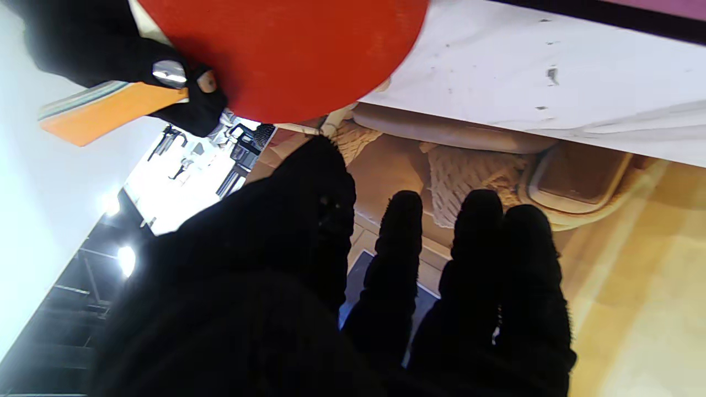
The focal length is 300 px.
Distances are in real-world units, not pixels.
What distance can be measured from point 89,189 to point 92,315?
3.58m

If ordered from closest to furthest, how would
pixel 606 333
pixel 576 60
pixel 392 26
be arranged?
pixel 392 26 < pixel 576 60 < pixel 606 333

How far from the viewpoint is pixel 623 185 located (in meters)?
0.41

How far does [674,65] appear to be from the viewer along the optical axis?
23.4 centimetres

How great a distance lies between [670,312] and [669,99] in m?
0.24

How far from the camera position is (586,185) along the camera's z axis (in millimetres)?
439

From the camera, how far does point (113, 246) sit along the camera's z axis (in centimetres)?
364.0

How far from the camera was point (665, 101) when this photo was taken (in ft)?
0.88

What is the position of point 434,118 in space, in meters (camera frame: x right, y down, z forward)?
(0.175, -0.173, 0.628)

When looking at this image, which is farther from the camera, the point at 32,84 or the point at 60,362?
the point at 60,362

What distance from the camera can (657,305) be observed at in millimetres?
336

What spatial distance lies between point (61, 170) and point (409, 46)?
3.574ft

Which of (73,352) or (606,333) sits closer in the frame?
(606,333)

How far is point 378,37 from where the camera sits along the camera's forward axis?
0.19 metres

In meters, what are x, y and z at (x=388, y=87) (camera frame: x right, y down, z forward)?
(0.063, -0.191, 0.504)

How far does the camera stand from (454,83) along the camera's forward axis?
39.8 cm

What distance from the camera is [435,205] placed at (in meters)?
0.56

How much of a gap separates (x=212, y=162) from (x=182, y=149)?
32.4 cm

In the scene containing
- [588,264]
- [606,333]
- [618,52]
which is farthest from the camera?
[588,264]

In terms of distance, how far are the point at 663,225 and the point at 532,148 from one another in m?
0.20

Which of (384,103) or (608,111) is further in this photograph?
(384,103)

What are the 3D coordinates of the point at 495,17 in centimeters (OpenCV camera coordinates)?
(13.0, -16.6, 27.0)
